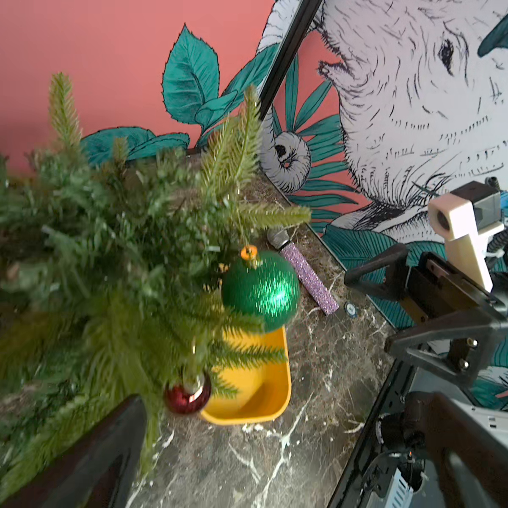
(1) Is the closest approach of the TCP's axis to the glittery green ball near [261, 291] within 50mm?
Solution: yes
(2) How far forward must the end effector still travel before its fingertips draw level with the red ball near [185, 399]? Tell me briefly.
Solution: Approx. 47mm.
(3) If the gripper moves 200mm in the direction it points, is it still short of the glittery green ball near [261, 291], or not?
Solution: no
(4) Could you tell me how far to the left or right the red ball near [185, 399] is from the fingers? Tell me briefly.
Solution: Close to 57mm left.
